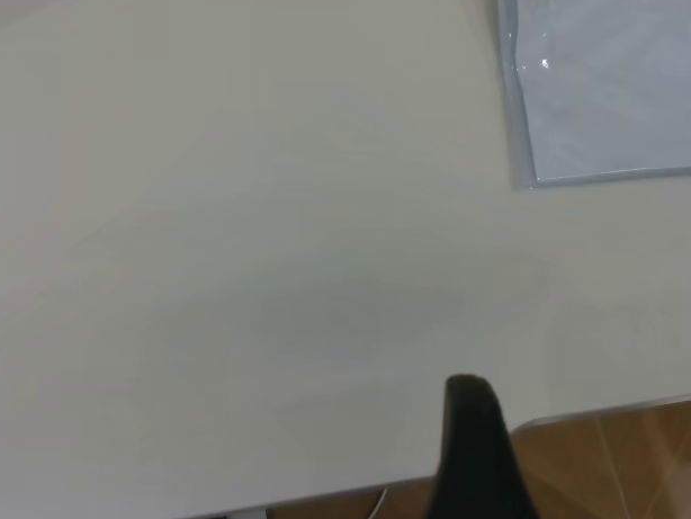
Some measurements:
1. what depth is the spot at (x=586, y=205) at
About 52.3 centimeters.
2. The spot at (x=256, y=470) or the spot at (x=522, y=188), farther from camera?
The spot at (x=522, y=188), I'd say.
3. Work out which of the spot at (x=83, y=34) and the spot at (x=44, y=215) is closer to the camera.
Going with the spot at (x=44, y=215).
